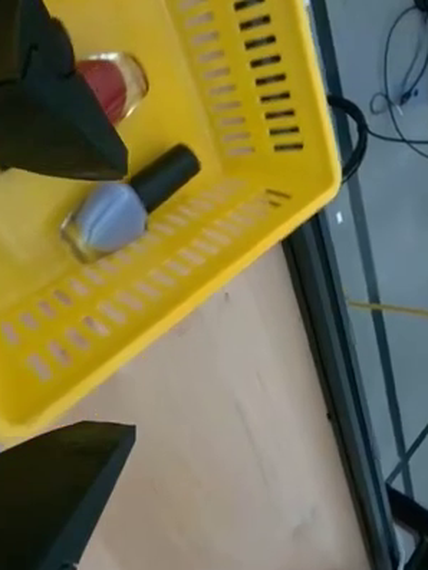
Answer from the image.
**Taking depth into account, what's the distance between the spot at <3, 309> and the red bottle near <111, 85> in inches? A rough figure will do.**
approx. 4 inches

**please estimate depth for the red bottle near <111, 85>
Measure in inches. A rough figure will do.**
approx. 6 inches

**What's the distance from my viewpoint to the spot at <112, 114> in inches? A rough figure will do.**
approx. 6 inches

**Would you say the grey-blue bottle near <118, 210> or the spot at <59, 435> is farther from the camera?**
the grey-blue bottle near <118, 210>

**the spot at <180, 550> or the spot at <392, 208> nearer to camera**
the spot at <180, 550>

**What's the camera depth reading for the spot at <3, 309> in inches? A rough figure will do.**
approx. 7 inches

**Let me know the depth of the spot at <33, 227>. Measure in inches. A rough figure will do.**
approx. 7 inches

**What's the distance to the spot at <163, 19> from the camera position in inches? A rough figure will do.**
approx. 7 inches

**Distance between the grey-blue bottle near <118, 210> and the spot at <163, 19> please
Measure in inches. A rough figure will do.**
approx. 3 inches

